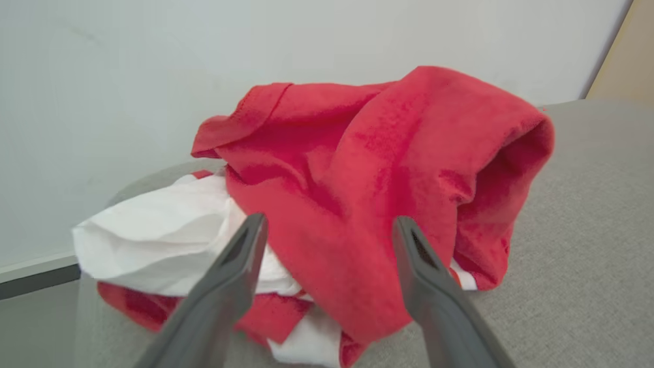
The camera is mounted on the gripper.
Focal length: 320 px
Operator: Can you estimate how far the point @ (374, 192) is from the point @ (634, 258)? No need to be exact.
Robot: Roughly 227 millimetres.
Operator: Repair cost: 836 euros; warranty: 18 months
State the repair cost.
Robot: 836 euros
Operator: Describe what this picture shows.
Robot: A crumpled red and white piece of fabric lies on a grey surface against a pale wall, with two dark gripper fingers in the foreground.
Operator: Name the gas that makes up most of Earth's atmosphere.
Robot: Nitrogen
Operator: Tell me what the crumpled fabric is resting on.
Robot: A grey surface
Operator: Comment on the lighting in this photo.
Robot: The lighting is bright and even, with only soft shadows.
